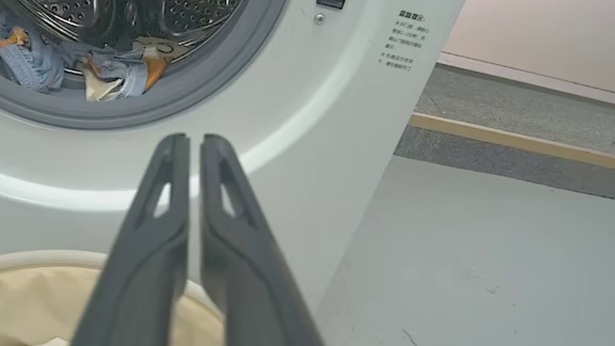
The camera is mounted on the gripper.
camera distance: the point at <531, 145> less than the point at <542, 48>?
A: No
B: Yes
B
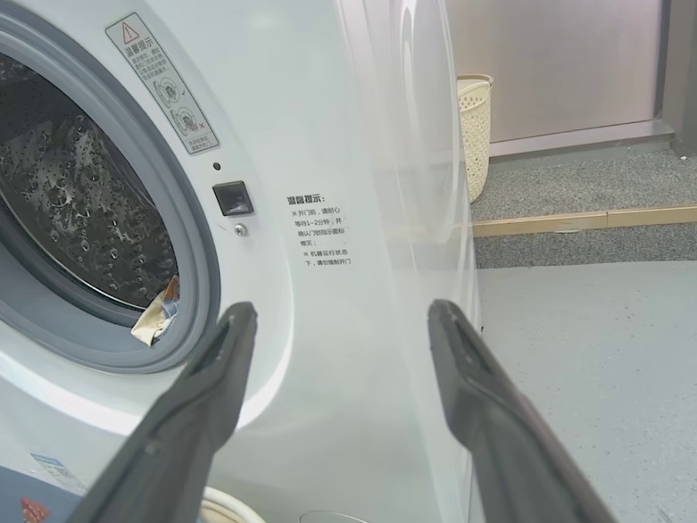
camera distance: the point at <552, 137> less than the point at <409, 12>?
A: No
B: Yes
A
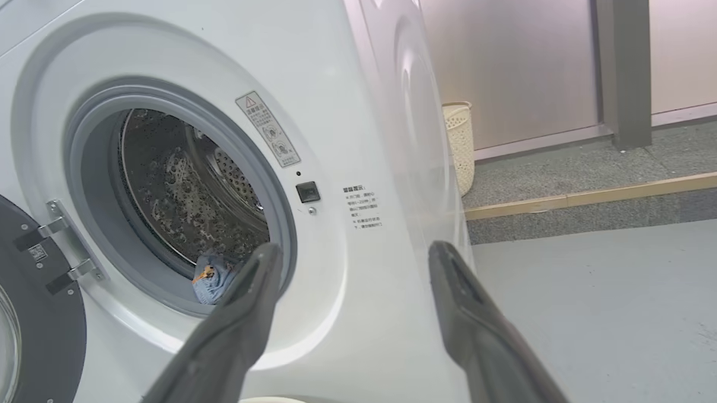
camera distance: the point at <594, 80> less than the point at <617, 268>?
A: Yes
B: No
B
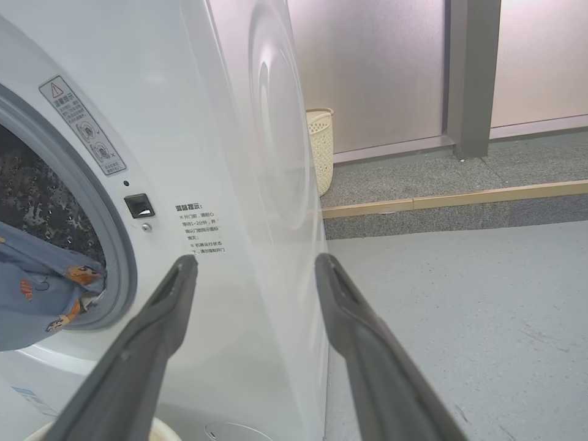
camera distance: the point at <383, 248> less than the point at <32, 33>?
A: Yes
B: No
B
